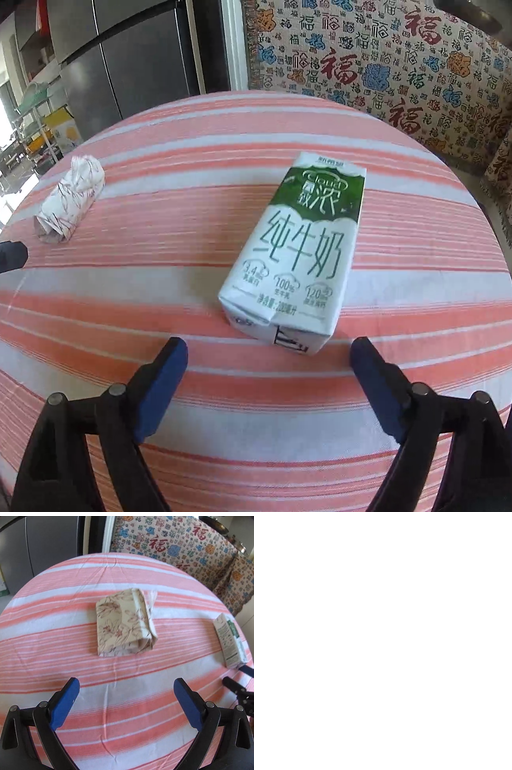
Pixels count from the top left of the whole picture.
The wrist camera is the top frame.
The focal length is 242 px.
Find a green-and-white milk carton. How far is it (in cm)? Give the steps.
Pixel: (299, 252)
Endpoints: (258, 223), (349, 270)
Apparent size = sqrt((349 - 258)^2 + (270 - 223)^2) = 102 px
True size ≈ 5.2 cm
Depth = focal length * true size / apparent size = 242 * 5.2 / 102 = 12.3 cm
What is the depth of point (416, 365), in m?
0.119
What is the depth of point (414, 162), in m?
0.234
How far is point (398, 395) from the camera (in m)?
0.068
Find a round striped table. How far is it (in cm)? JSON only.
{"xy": [154, 220], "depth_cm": 17.9}
